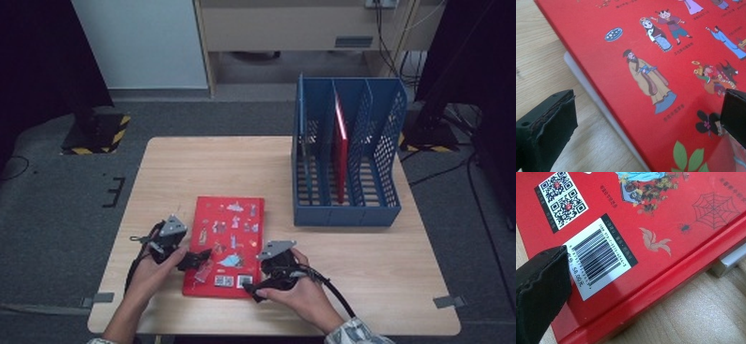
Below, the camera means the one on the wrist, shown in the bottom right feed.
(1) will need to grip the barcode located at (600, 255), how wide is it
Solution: 15 millimetres
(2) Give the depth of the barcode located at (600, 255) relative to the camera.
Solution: 90 millimetres
